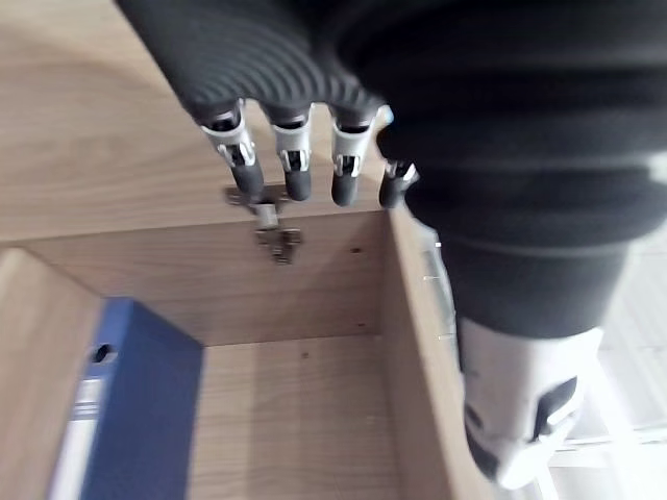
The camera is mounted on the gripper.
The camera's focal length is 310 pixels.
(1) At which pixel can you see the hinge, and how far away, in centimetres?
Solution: (272, 224), 25.8cm
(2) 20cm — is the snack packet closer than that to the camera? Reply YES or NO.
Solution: No snack packet in this image
